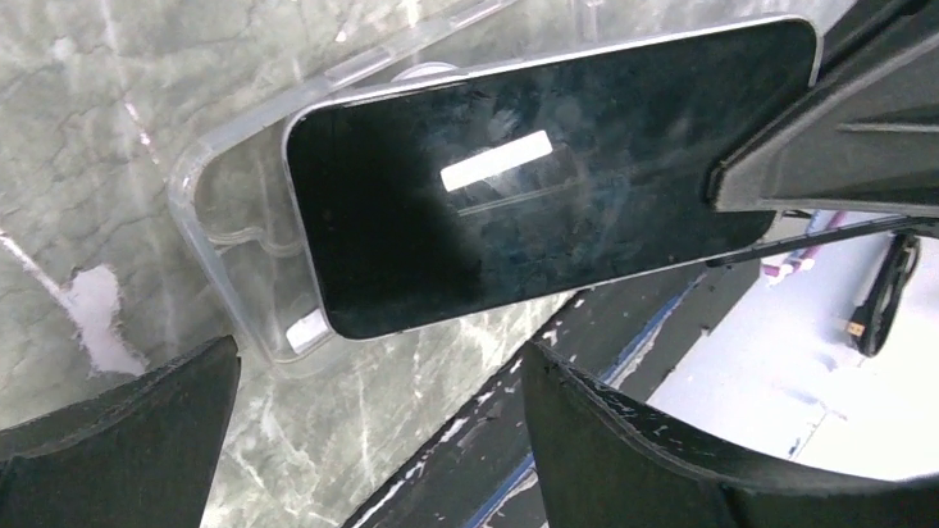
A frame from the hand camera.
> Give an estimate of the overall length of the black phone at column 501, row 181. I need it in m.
roughly 0.136 meters
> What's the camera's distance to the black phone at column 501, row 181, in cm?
roughly 14.8 centimeters
